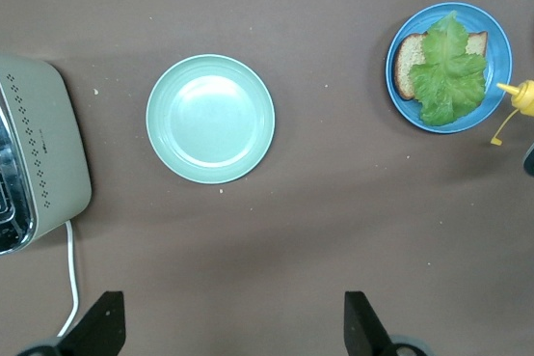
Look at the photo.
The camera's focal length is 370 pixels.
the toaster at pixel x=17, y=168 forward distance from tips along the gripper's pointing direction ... 26.5 centimetres
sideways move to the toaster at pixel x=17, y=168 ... 26.8 centimetres left
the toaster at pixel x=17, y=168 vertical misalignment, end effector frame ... 2.7 centimetres up
